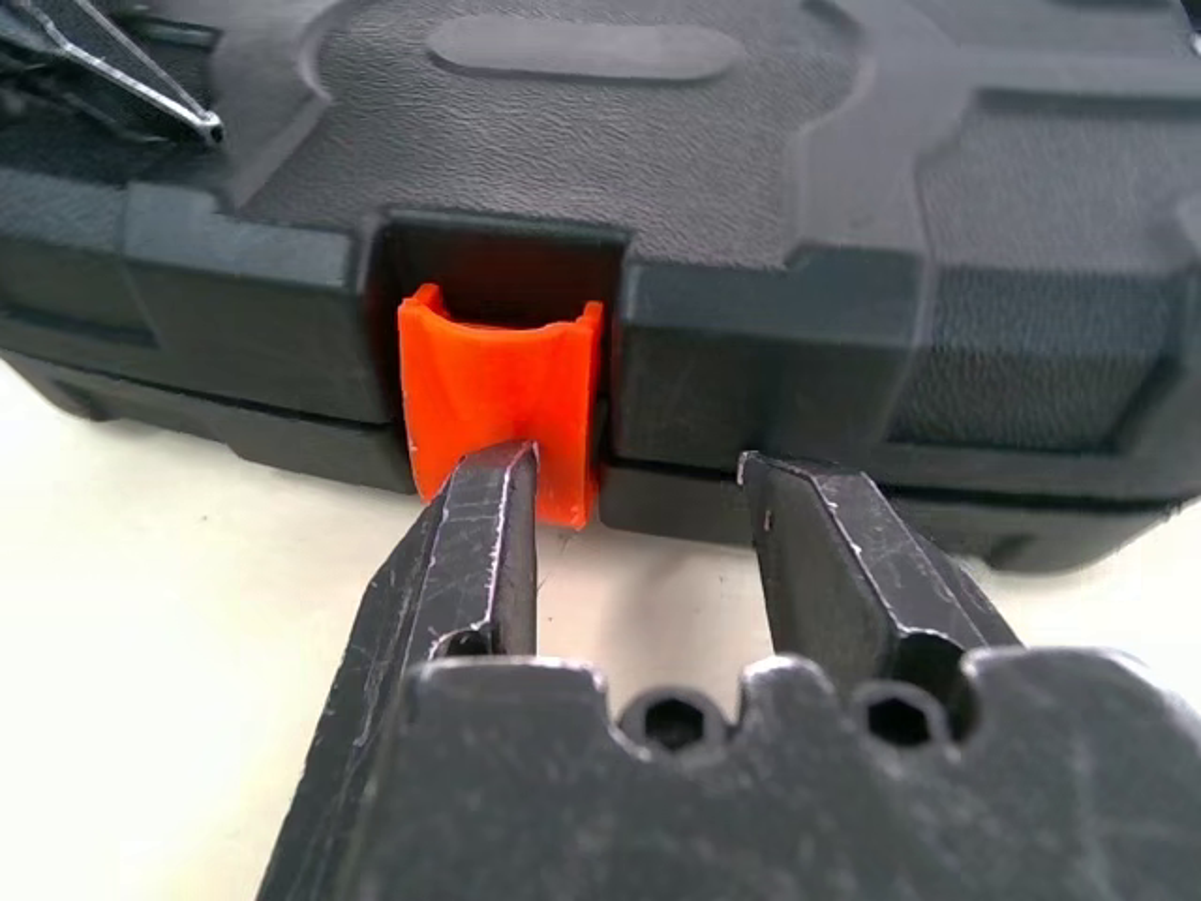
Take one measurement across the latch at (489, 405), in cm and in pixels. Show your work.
True size ~ 2.9 cm
Opposite edges: (401, 401), (593, 410)
Size in pixels = sqrt((593 - 401)**2 + (410 - 401)**2) = 192 px
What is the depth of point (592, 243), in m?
0.097
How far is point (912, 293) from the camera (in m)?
0.091
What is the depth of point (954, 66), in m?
0.122
